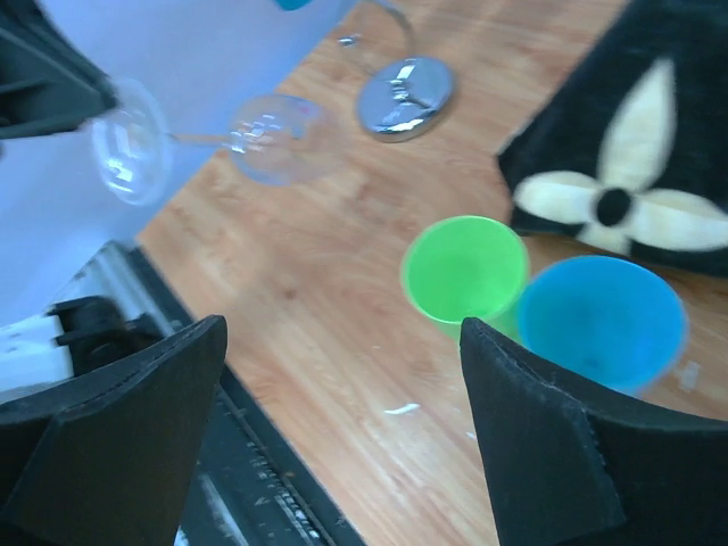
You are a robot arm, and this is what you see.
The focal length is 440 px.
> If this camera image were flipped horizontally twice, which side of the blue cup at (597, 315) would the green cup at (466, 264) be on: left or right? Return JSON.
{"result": "left"}
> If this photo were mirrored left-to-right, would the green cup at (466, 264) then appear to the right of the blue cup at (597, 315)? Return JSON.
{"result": "yes"}
